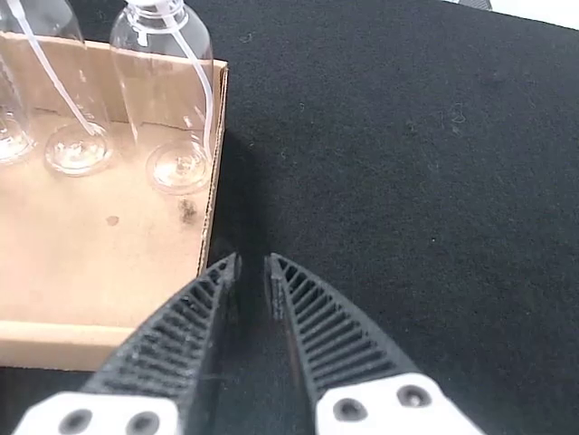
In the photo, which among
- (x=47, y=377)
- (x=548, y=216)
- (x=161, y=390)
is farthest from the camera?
(x=548, y=216)

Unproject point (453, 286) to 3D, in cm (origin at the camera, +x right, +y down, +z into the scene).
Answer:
(10.6, 4.5, 25.7)

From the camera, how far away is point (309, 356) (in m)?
0.094

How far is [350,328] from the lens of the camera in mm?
101

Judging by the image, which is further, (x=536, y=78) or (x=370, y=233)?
(x=536, y=78)

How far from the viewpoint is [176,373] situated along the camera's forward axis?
8.6 cm

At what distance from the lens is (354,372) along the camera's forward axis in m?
0.088

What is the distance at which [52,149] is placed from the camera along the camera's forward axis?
0.885ft

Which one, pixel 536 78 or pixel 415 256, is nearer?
pixel 415 256

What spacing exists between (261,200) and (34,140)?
154 millimetres

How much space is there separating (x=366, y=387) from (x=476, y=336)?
0.192 metres

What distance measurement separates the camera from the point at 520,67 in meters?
0.384

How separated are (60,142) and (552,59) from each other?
0.438 m

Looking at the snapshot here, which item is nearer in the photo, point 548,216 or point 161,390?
point 161,390

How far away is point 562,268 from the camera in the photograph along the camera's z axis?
0.275 metres

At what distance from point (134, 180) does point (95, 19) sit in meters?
0.179

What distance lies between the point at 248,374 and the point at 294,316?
5.10 inches

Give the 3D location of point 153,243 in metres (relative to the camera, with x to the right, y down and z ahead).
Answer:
(-0.081, 0.018, 0.254)

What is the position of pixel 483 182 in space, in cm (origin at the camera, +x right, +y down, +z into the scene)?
(14.8, -2.4, 30.5)

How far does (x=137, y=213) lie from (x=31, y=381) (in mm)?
108

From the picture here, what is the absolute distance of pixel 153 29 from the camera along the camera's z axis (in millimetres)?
194

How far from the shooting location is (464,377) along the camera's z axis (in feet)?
0.753

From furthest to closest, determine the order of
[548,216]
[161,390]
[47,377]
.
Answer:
[548,216], [47,377], [161,390]
